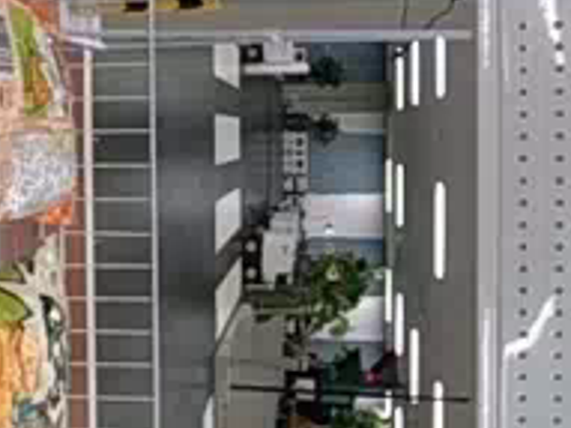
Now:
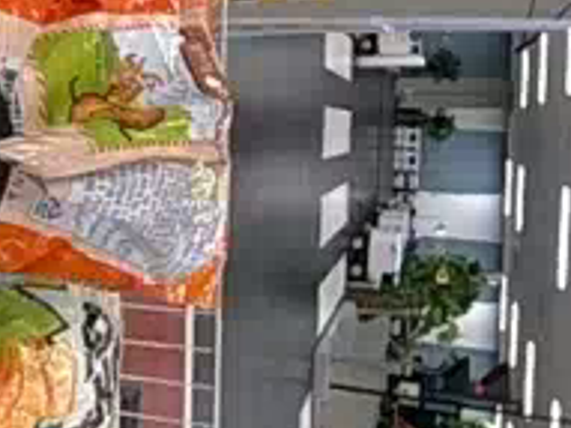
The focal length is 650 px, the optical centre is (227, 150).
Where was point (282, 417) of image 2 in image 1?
[189, 421]
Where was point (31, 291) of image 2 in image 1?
out of view
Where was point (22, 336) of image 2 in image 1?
out of view
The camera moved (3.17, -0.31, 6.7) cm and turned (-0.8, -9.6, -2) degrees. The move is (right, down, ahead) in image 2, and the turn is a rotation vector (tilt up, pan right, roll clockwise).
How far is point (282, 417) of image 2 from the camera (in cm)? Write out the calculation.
Match in image 1: (189, 421)
Lens distortion: small
With the camera's turn undone = (189, 421) rotated by (0.8, 9.6, 2) degrees = (289, 412)
Shift in x = 289 - 282 = 7 px, too small to triangulate
Depth ≈ 517.0 cm
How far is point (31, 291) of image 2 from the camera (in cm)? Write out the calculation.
Match in image 1: out of view, so can't triangulate
Depth ≈ 35.3 cm
